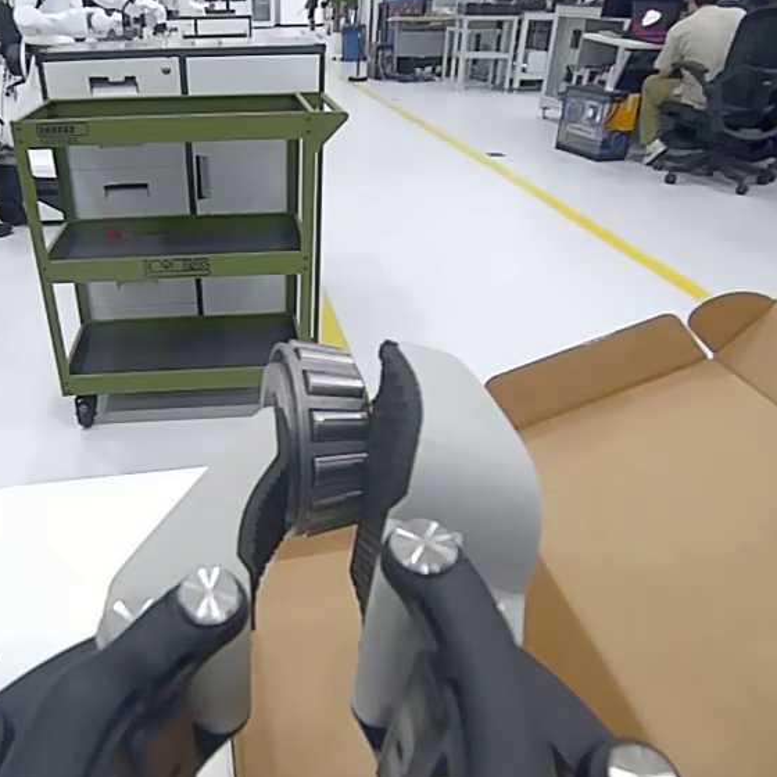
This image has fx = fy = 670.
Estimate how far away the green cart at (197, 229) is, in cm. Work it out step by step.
Physical span: about 70.8 cm
Edge pixels: (173, 95), (228, 390)
Apparent span = sqrt((228 - 173)^2 + (390 - 95)^2) = 300 px
Depth = focal length * physical span / apparent span = 670 * 70.8 / 300 = 158.1 cm
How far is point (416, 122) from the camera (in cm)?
443.6
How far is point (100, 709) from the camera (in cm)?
7.1
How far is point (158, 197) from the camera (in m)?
1.712
